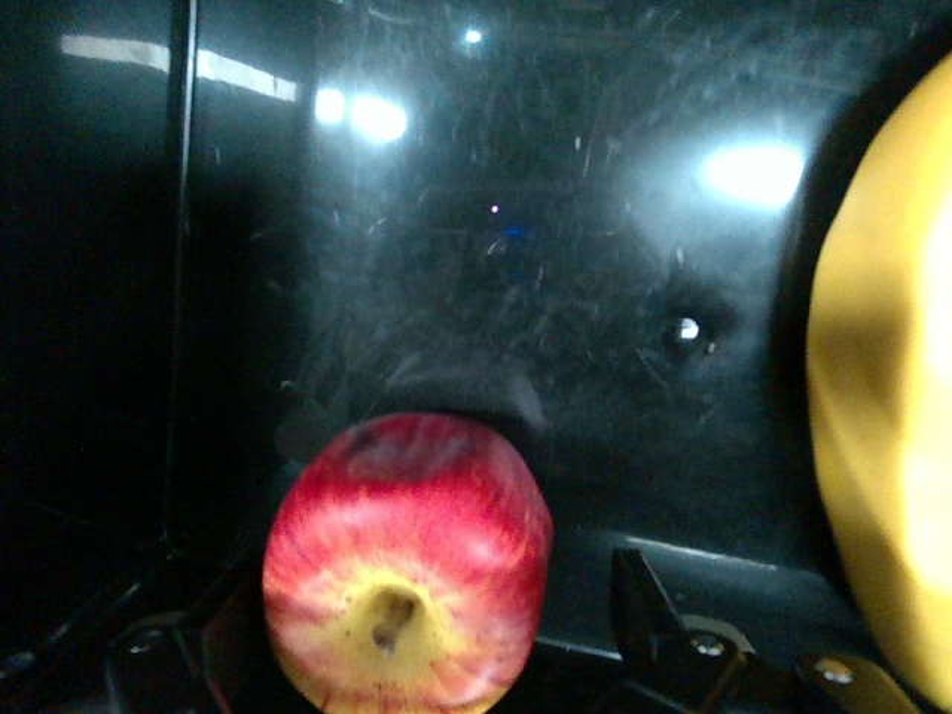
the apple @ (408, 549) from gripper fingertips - 53 millimeters
